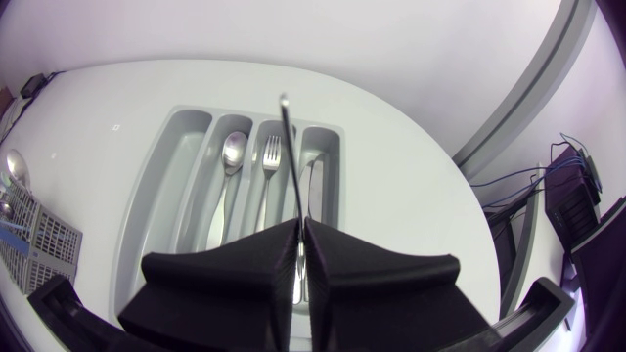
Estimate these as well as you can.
Query: I need the depth offset of the point at <389, 63> relative to the fork at pixel <271, 170>, please. Report lengths in cm. Leave out the unit.
Result: 15.2
Query: How far into the scene is the organizer at pixel <184, 125>, counting from the camera (cm)? Leave out the unit.
Result: 33.6
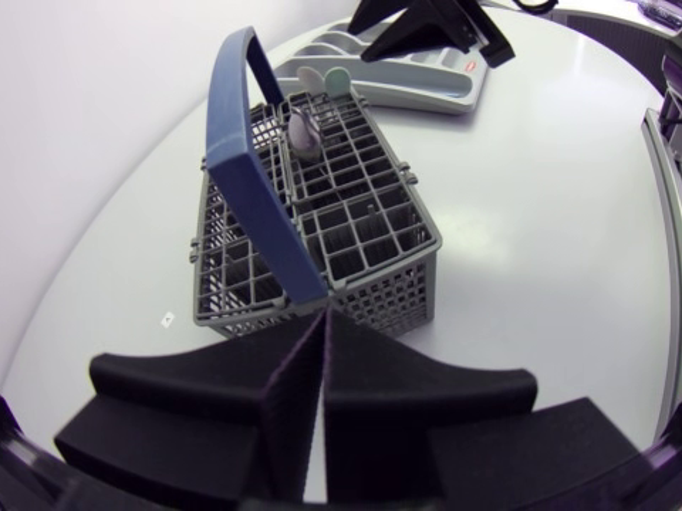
Query: I need the depth offset of the point at <103, 264> relative to the basket at pixel <326, 213>, please. Report lengths in cm. Leave out the unit.
Result: 23.0
Query: How far into the scene is the point at <461, 342>, counting from the camera (cm)? Leave out the unit.
Result: 24.5
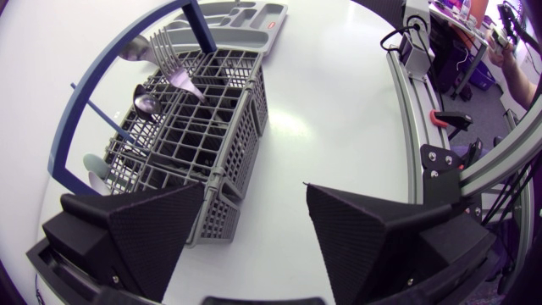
Query: I need the depth offset of the point at <390, 85> relative to the point at <152, 153>, please. Report lengths in cm. Leave out the unit.
Result: 16.8
Query: How far into the scene is the basket at pixel <182, 152>, counting from the camera (cm)? Leave out the unit.
Result: 16.4
